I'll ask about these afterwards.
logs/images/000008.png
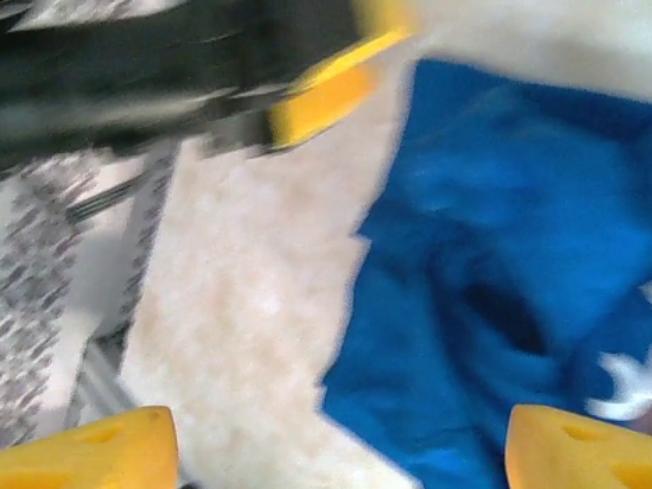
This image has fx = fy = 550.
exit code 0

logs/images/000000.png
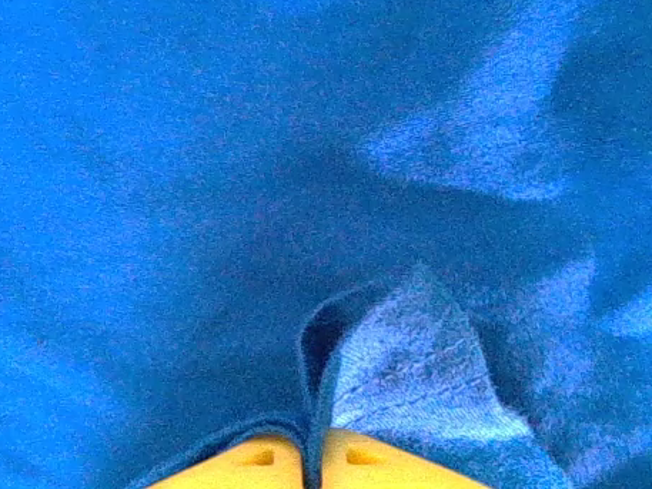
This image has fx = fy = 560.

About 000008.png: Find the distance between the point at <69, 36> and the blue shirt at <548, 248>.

about 21.0 centimeters

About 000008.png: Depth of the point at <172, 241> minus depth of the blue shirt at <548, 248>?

about 29.4 centimeters

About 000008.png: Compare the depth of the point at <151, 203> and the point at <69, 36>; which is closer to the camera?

the point at <69, 36>

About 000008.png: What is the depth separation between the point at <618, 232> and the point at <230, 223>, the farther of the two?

about 24.8 centimeters

